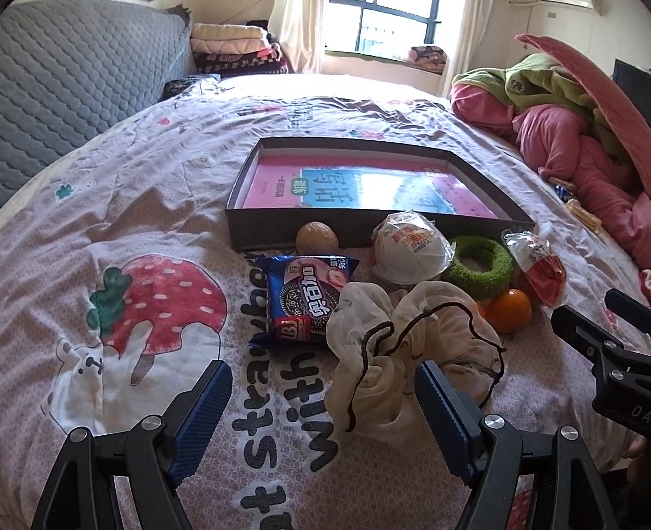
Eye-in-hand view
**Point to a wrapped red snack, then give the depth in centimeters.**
(540, 263), 17 centimetres

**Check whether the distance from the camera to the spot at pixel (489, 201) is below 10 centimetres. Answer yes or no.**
no

